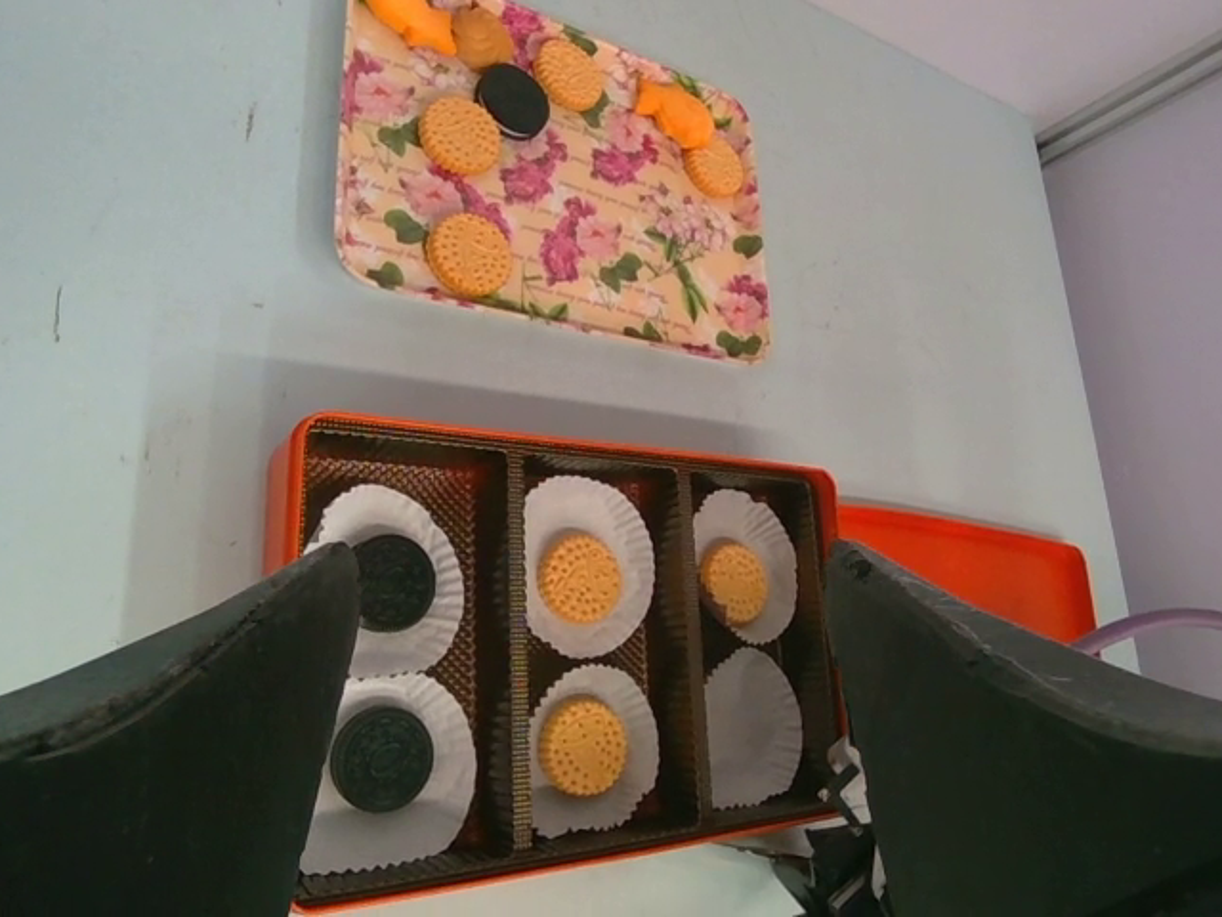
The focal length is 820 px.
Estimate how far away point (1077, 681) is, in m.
0.08
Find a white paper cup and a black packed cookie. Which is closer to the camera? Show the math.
White paper cup: pixel (371, 511), depth ≈ 39.8 cm
Black packed cookie: pixel (512, 96), depth ≈ 49.8 cm
Comparison: 39.8 < 49.8
Closer to the camera: white paper cup
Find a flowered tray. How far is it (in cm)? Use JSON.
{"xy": [636, 253], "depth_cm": 53.6}
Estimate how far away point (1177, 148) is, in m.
0.82
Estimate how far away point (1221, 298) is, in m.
0.77
